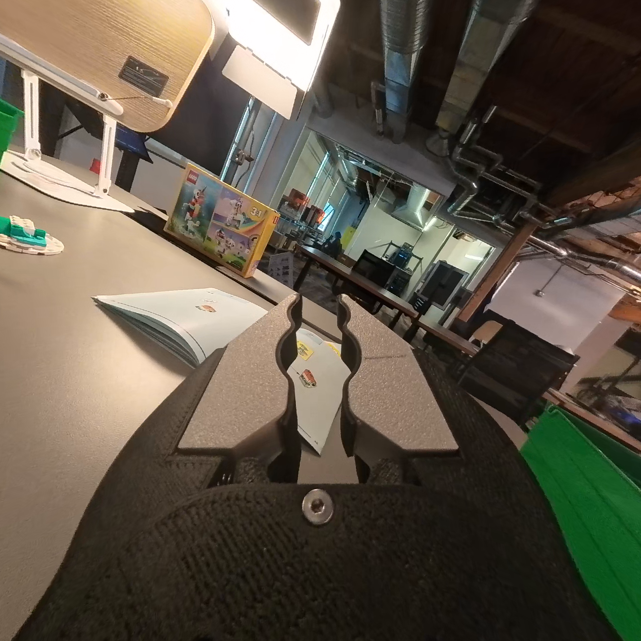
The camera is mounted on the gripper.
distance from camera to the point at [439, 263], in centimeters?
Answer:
It's roughly 204.1 centimeters from the lens.
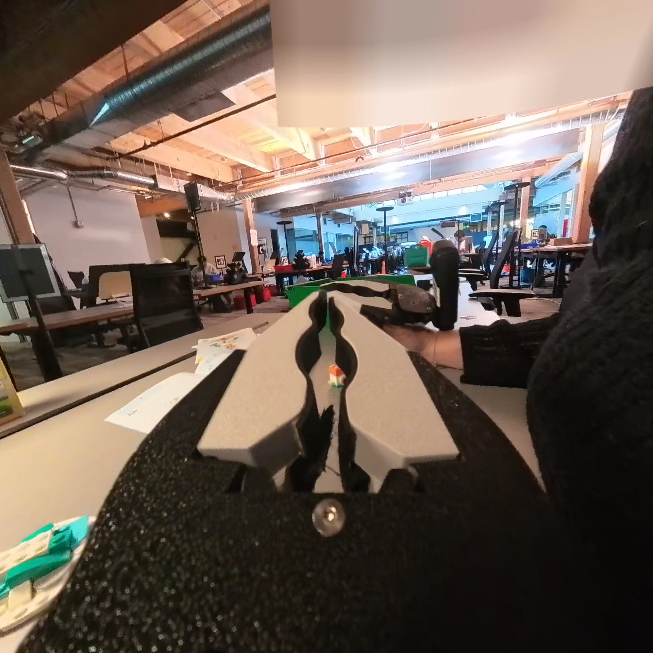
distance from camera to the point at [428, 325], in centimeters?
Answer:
It's roughly 49.2 centimeters from the lens.
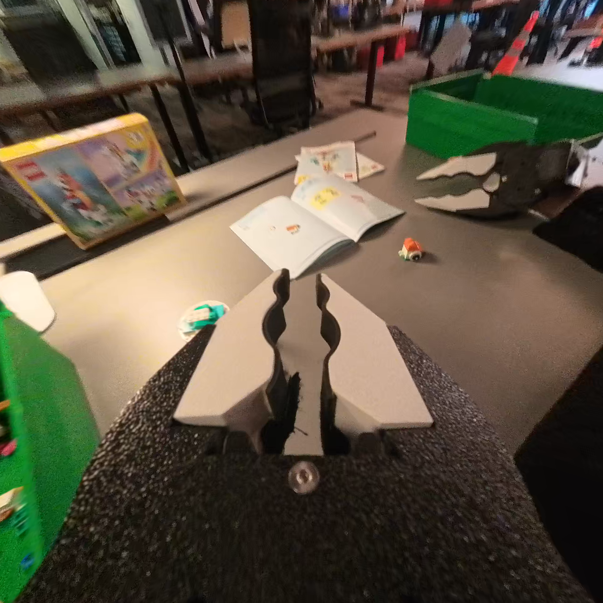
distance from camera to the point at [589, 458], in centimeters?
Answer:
It's roughly 19.4 centimeters from the lens.
